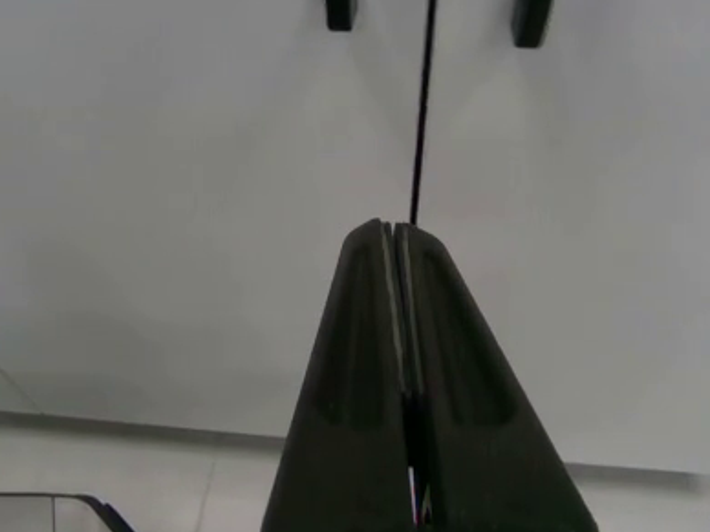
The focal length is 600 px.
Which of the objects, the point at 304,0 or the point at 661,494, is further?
the point at 661,494

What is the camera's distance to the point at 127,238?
16.09 inches

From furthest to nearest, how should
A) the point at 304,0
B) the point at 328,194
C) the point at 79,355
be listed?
the point at 79,355, the point at 328,194, the point at 304,0

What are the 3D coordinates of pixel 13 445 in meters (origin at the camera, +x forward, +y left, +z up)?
(0.751, 0.432, -0.227)

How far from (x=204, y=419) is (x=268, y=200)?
1.236 feet

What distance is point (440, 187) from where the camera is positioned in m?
0.352

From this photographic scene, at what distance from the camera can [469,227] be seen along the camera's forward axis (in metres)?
0.378

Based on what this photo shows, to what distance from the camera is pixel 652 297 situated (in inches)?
16.74

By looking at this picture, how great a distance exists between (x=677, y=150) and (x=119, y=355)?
47.5 cm

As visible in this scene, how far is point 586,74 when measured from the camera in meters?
0.284

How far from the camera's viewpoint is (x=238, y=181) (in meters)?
0.357

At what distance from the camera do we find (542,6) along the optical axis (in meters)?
0.246

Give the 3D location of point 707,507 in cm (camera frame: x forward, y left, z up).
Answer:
(70.2, -41.2, -28.3)

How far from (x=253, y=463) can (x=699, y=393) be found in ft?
1.615

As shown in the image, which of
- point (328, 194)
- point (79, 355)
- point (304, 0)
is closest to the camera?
point (304, 0)

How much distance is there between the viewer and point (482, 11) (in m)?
0.263

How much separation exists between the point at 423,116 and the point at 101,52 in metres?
0.164

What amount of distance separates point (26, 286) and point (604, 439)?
0.567 metres

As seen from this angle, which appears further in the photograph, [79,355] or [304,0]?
[79,355]

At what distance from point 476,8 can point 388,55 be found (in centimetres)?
4.5

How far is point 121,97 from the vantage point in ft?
1.023

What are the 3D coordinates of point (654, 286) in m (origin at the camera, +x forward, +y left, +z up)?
(0.414, -0.206, -0.014)

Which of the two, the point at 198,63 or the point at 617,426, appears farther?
the point at 617,426
